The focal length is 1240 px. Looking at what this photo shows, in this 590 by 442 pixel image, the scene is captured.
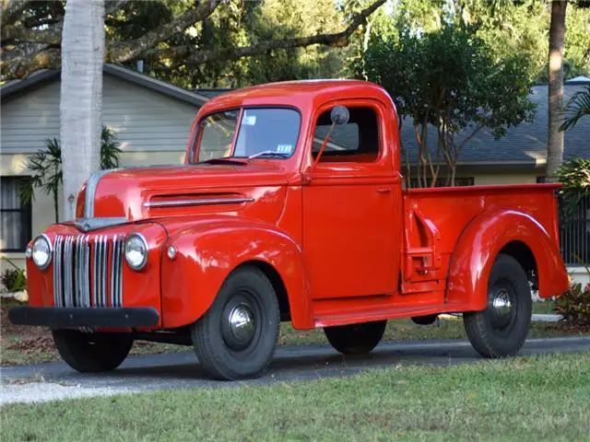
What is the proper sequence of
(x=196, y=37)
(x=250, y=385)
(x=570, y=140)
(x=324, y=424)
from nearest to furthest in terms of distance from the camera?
1. (x=324, y=424)
2. (x=250, y=385)
3. (x=570, y=140)
4. (x=196, y=37)

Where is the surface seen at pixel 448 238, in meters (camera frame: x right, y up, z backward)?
(1.49, -0.17, -12.09)

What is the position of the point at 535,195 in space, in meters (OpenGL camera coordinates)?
(2.51, 0.27, -13.00)

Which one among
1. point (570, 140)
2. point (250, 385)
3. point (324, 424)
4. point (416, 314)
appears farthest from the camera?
point (570, 140)

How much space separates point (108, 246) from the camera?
394 inches

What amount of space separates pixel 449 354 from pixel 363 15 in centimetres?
1166

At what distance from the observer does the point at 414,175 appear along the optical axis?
28953 mm

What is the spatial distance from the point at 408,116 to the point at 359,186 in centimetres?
1978

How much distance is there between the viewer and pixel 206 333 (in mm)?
9938

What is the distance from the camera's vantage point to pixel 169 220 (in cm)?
1016

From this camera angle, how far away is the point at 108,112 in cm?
2720

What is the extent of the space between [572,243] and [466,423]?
20.4 meters

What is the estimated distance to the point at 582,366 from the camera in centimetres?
1018

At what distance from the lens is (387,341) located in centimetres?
1552

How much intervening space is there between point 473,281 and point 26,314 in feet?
14.0

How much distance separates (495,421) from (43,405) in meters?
3.11

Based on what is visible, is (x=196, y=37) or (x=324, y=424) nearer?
(x=324, y=424)

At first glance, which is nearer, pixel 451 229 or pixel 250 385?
pixel 250 385

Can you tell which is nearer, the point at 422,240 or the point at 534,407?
the point at 534,407

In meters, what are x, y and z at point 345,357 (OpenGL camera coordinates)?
(0.53, -1.44, -13.12)

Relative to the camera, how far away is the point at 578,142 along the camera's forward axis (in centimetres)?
2925

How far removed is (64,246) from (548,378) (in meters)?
4.07

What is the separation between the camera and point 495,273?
12.4 m
